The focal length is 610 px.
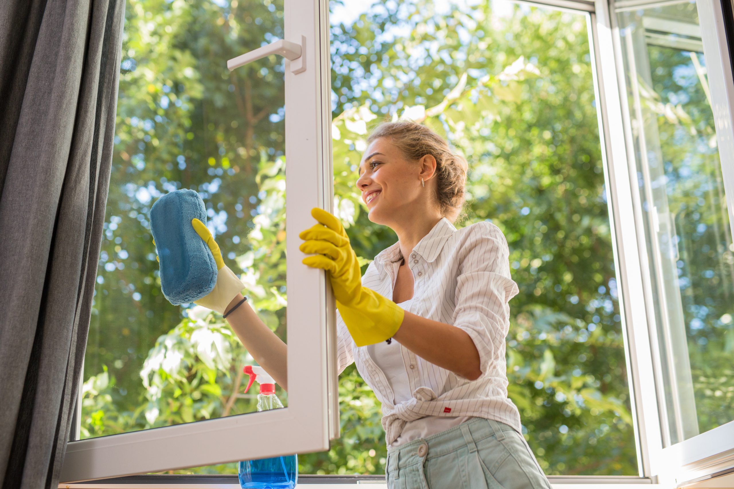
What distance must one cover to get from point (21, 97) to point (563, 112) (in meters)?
4.92

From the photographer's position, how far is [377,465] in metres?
3.44

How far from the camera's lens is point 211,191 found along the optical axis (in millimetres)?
1146

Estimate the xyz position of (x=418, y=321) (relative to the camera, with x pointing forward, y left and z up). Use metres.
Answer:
(1.08, -0.09, -0.14)

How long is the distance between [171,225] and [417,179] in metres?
0.63

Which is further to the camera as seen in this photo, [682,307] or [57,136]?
[682,307]

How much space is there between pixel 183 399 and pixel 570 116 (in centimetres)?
500

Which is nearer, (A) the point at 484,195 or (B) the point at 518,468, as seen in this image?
(B) the point at 518,468

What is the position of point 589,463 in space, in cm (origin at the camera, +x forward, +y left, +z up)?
(470, -170, -168)

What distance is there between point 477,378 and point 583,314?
421cm

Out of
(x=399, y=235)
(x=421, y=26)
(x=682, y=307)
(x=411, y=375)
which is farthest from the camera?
(x=421, y=26)

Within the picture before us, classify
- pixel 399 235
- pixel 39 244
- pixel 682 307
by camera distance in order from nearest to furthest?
pixel 39 244, pixel 399 235, pixel 682 307

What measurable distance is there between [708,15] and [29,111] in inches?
65.5

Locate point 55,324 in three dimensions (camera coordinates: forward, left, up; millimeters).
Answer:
(1067, 542, -140)

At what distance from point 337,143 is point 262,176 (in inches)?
40.8

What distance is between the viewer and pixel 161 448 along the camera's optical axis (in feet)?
3.39

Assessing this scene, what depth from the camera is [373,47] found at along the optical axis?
3398 millimetres

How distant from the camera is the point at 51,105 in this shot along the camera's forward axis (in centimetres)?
113

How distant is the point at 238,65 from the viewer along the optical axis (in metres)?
1.14

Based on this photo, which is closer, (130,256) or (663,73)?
(130,256)

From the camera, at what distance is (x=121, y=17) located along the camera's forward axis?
1.29 m

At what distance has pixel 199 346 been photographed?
3.76 feet

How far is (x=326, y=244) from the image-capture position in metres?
0.97
